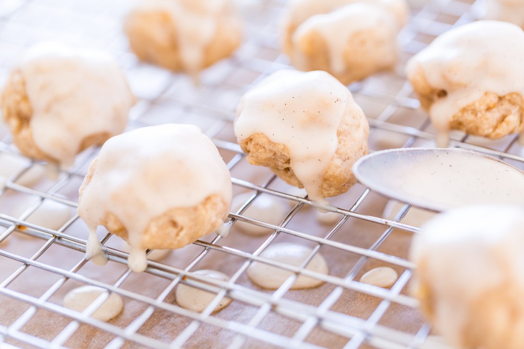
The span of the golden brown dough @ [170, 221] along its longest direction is 37 mm.
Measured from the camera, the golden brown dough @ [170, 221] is 258 mm away.
